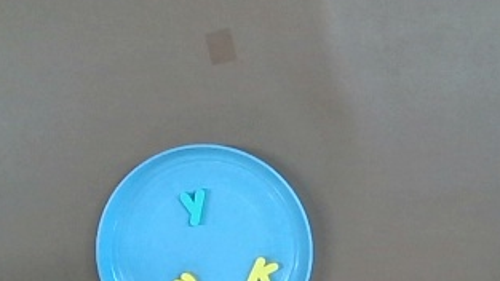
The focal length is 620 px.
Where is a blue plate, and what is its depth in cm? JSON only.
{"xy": [238, 213], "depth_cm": 58.3}
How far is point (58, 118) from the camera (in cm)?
57.9
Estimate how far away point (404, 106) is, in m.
0.579
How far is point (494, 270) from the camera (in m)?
0.592
